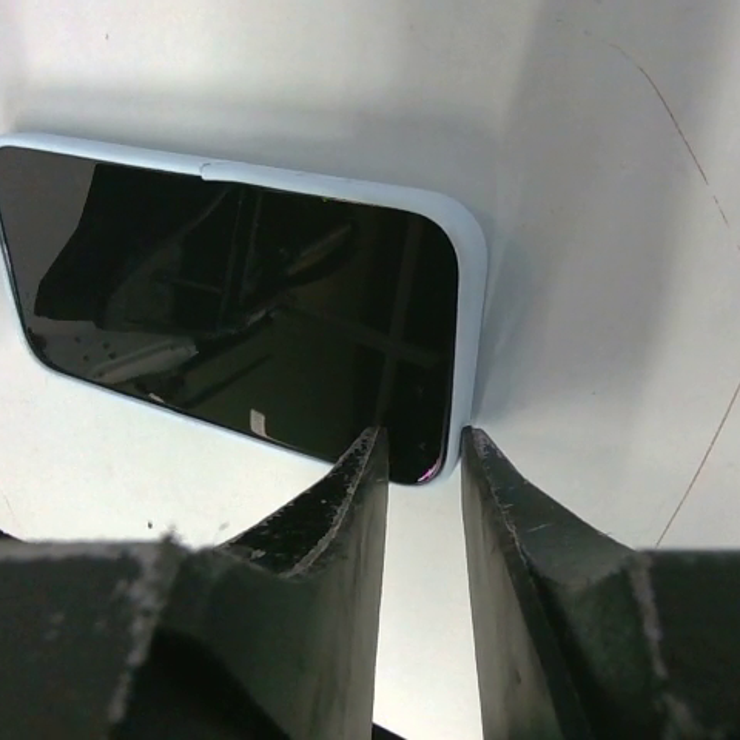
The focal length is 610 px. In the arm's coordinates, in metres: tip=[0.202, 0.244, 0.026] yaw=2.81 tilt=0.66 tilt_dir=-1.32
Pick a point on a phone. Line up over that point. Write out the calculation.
Phone: pixel (224, 295)
Going straight down, the gripper lands at: (429, 428)
Gap right in the image ≈ -0.059 m
Gap up in the image ≈ 0.030 m
Image right, in the arm's axes = (cos(yaw), sin(yaw)) = (cos(2.81), sin(2.81)) = (-0.946, 0.326)
Image up, in the arm's axes = (-sin(yaw), cos(yaw)) = (-0.326, -0.946)
Move = gap right * image right + gap up * image up = -0.059 * (-0.946, 0.326) + 0.030 * (-0.326, -0.946) = (0.046, -0.048) m
New position = tip + move = (0.202, 0.244) + (0.046, -0.048) = (0.248, 0.196) m
Distance to move = sqrt(0.046^2 + (-0.048)^2) = 0.066 m
Lined up before the move (within 0.02 m)? 0.066 >= 0.02, so no
